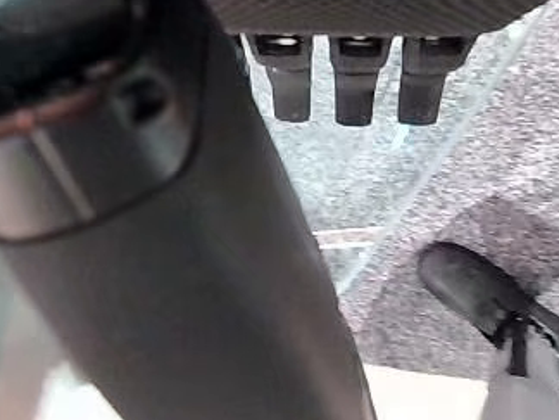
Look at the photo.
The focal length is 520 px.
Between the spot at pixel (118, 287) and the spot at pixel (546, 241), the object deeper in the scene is the spot at pixel (546, 241).
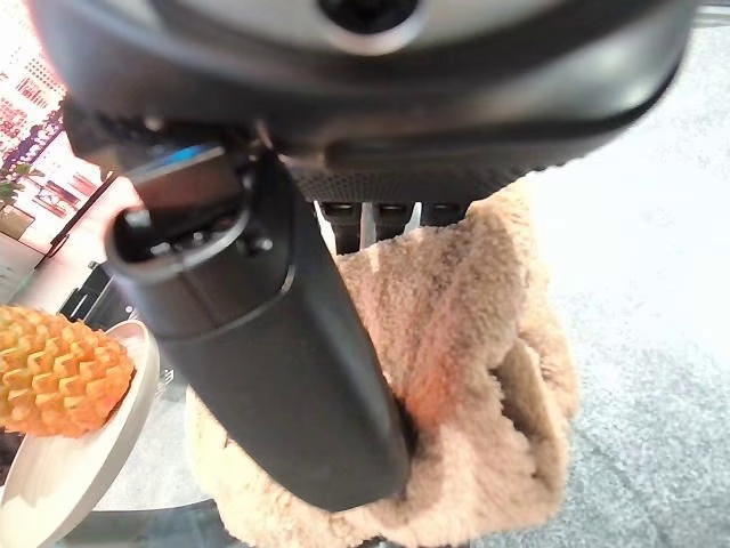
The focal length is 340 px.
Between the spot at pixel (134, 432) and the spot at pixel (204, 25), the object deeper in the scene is the spot at pixel (134, 432).
